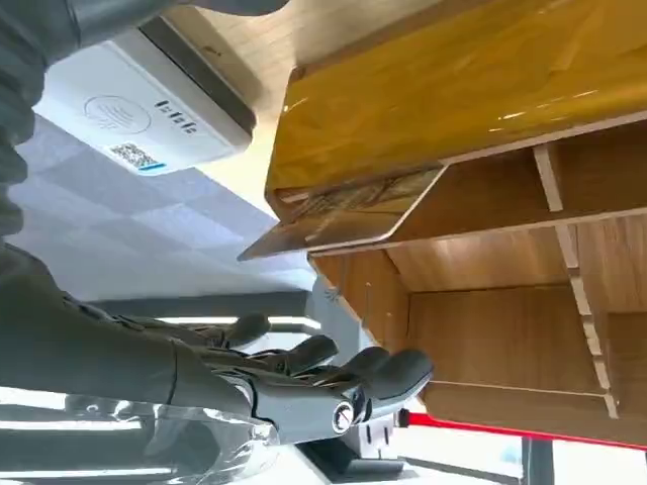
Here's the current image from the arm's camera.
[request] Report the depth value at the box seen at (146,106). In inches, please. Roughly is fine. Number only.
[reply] 8
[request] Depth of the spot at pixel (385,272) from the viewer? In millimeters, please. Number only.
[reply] 246
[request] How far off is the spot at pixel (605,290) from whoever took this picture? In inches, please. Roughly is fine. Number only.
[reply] 8
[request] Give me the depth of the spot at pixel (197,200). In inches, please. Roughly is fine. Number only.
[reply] 85
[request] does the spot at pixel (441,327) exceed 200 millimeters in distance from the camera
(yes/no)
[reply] yes
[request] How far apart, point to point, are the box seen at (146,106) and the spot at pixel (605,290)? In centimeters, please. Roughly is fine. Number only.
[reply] 23
